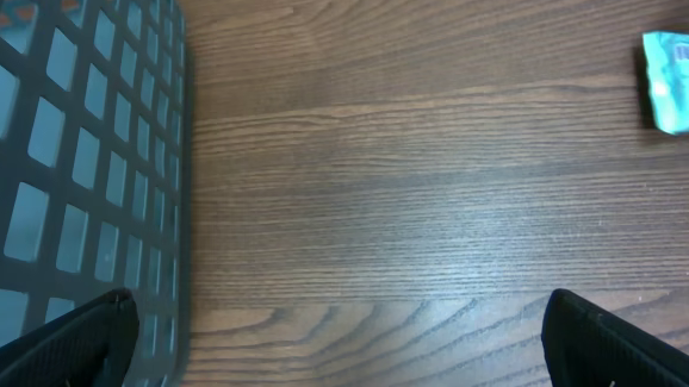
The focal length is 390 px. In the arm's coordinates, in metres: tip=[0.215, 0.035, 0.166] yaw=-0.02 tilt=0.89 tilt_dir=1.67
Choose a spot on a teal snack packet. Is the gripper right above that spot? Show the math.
Teal snack packet: at (680, 52)
Where the gripper would land: (369, 334)
Offset right in the image ≈ 0.230 m
Offset up in the image ≈ 0.185 m
Image right, in the arm's axes = (cos(yaw), sin(yaw)) = (cos(-0.02), sin(-0.02)) = (1.000, -0.020)
Image up, in the arm's axes = (-sin(yaw), cos(yaw)) = (0.020, 1.000)
Move = offset right × image right + offset up × image up = 0.230 × (1.000, -0.020) + 0.185 × (0.020, 1.000) = (0.234, 0.180) m
Target = tip + move = (0.215, 0.035) + (0.234, 0.180) = (0.449, 0.215) m
Length of the move = √(0.234² + 0.180²) = 0.295 m
Lined up (within 0.02 m)? 0.295 ≥ 0.02, so no
